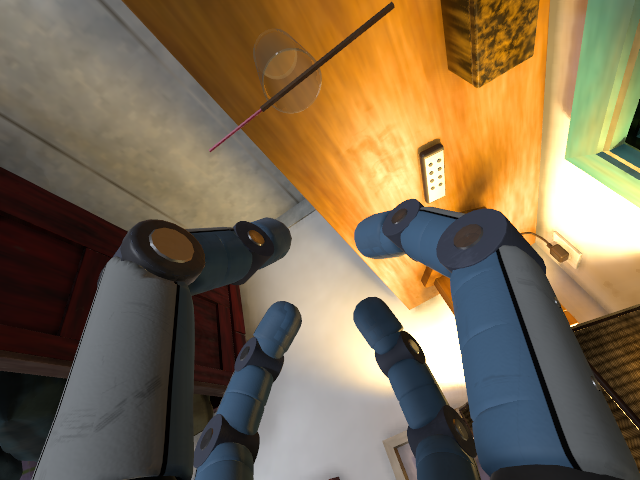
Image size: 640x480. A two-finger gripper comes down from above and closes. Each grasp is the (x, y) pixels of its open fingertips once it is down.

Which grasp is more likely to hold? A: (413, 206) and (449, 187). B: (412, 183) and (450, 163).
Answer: B

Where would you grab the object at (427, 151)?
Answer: [[416, 182], [446, 167]]

